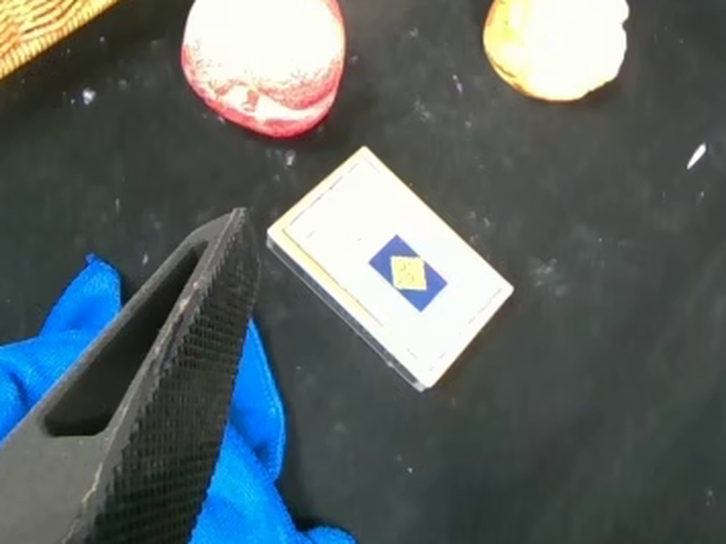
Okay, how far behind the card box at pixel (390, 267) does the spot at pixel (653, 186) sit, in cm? 5.8
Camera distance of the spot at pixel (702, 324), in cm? 33.1
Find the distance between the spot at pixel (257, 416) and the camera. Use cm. 27.0
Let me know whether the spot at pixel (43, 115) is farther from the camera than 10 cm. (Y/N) Y
